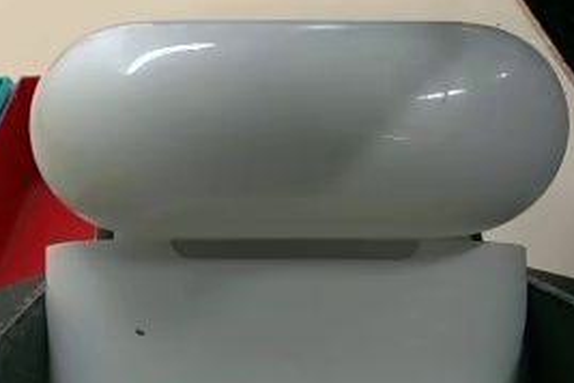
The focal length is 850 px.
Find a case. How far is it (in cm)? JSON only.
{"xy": [284, 285], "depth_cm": 8.5}
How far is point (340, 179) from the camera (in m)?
0.078
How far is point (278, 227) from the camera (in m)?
0.082
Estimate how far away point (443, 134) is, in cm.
7.7
